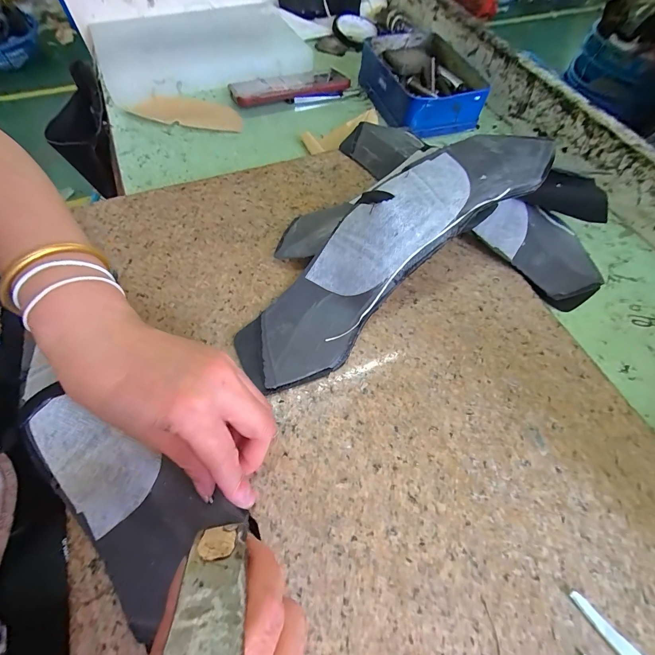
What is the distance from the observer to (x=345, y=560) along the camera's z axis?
0.19 meters

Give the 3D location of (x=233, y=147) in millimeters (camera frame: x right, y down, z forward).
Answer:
(-121, -233, 409)

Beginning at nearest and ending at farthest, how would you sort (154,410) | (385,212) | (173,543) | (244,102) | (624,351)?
1. (154,410)
2. (173,543)
3. (385,212)
4. (624,351)
5. (244,102)

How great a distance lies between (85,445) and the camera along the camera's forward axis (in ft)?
0.62

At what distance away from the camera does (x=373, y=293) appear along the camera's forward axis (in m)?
0.26

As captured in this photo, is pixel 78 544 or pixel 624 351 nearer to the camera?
pixel 78 544

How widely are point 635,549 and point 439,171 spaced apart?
29.1 cm

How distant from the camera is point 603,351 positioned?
28.8 cm

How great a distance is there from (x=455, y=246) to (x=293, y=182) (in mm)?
186

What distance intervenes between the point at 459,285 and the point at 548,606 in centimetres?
22.7

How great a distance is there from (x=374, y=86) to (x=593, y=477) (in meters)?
0.53

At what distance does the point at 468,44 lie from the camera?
18.07 inches

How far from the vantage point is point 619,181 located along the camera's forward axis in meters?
0.36

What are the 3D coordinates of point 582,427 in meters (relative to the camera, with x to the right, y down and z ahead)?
(0.187, 0.073, 0.232)

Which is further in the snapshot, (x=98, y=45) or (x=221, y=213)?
(x=98, y=45)

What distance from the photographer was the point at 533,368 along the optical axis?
0.25 meters

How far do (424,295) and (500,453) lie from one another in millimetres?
137

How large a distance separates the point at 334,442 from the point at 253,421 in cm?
6.7

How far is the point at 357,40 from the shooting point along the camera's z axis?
52.0cm

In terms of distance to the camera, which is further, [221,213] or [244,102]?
[244,102]

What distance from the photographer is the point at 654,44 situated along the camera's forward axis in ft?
4.25

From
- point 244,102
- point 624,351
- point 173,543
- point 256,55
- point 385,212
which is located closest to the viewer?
point 173,543

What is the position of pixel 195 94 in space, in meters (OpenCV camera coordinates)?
(-0.192, -0.339, 0.460)
